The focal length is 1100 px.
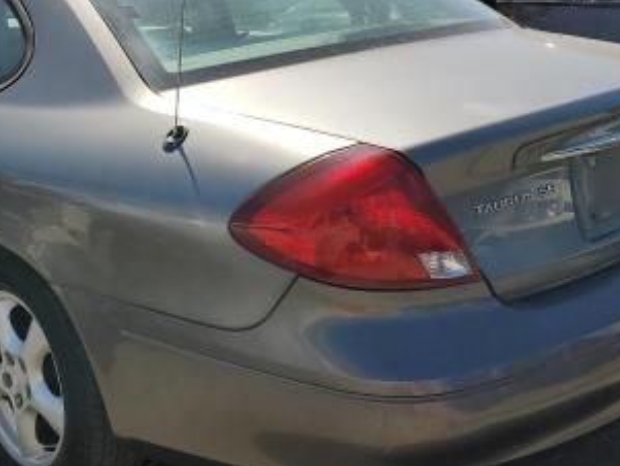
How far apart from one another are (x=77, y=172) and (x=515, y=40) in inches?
51.2

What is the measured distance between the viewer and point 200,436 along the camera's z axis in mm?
2361

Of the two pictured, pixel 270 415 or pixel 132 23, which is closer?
pixel 270 415

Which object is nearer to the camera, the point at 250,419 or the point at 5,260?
the point at 250,419

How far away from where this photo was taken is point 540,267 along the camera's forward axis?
2372 millimetres

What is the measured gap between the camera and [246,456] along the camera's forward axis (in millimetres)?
2318

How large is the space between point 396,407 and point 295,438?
23cm

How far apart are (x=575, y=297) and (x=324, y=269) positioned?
587mm

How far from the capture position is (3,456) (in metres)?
2.96

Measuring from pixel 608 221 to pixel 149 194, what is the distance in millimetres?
1040

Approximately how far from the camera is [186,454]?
242 centimetres

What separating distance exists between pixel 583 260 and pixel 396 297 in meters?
0.51

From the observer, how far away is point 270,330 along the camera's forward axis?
2.19m

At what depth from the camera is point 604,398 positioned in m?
2.45

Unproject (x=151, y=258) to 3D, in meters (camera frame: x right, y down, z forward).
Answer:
(-0.34, 0.06, 2.33)

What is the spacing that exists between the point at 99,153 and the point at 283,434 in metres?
0.76

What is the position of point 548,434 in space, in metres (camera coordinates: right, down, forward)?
(0.49, 0.41, 2.35)

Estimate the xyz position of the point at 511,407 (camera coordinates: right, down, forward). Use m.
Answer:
(0.39, 0.34, 2.23)

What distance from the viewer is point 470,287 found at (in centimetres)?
224

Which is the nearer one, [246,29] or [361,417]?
[361,417]

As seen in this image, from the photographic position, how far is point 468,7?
3.35 meters
